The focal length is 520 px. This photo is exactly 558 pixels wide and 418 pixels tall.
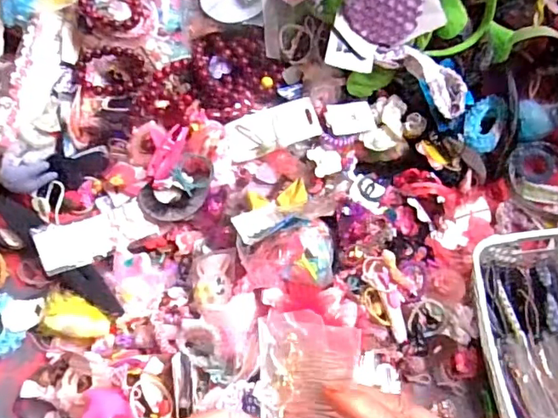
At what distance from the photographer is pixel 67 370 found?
0.625 metres

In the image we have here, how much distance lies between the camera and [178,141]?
2.315ft

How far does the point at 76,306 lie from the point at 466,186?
54.7cm

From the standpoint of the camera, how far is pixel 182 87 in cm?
74.6

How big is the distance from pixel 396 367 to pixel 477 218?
261 millimetres

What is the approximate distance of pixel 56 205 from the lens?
0.716 meters

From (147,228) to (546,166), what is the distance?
612 millimetres

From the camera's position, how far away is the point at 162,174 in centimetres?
71.1

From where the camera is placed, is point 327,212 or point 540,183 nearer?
point 327,212

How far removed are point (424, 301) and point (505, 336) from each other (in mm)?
109

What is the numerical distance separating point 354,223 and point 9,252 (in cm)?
46.5

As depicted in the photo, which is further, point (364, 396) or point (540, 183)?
point (540, 183)

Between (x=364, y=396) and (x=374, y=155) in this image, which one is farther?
(x=374, y=155)

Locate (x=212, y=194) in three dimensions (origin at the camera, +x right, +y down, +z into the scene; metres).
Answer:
(-0.089, -0.019, 0.704)

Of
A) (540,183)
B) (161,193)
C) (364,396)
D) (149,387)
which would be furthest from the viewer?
(540,183)

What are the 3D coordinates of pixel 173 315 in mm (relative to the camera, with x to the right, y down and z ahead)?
(-130, 132, 646)

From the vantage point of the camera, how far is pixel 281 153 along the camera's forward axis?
2.333 ft

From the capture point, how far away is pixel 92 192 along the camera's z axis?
2.438 feet

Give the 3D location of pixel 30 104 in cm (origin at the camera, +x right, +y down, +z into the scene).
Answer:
(-34.3, -14.4, 74.2)

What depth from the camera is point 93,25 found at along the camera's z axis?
0.723 m

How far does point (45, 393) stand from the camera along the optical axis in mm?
617

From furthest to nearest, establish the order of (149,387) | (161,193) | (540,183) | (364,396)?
1. (540,183)
2. (161,193)
3. (149,387)
4. (364,396)

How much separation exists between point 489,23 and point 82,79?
1.870ft
